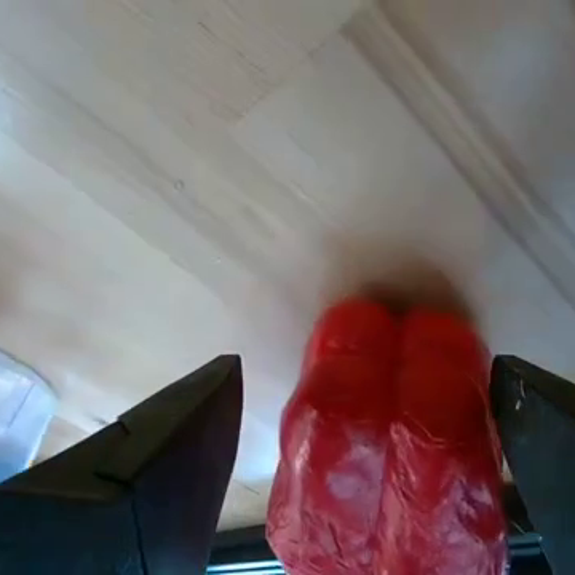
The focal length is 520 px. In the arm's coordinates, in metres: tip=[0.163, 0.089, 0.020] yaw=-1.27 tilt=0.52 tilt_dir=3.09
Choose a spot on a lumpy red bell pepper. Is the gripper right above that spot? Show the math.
Lumpy red bell pepper: pixel (390, 424)
Going straight down, the gripper lands at: (374, 382)
Offset right in the picture ≈ 0.005 m
Offset up in the picture ≈ -0.006 m
Picture right, in the arm's axes = (cos(yaw), sin(yaw)) = (cos(-1.27), sin(-1.27)) = (0.296, -0.955)
Picture up, in the arm's axes = (-sin(yaw), cos(yaw)) = (0.955, 0.296)
Move = offset right × picture right + offset up × picture up = 0.005 × (0.296, -0.955) + (-0.006) × (0.955, 0.296) = (-0.004, -0.007) m
Goal = tip + move = (0.163, 0.089) + (-0.004, -0.007) = (0.159, 0.082) m
Distance to move = √((-0.004)² + (-0.007)²) = 0.008 m
Lined up (within 0.02 m)? 0.008 < 0.02, so yes
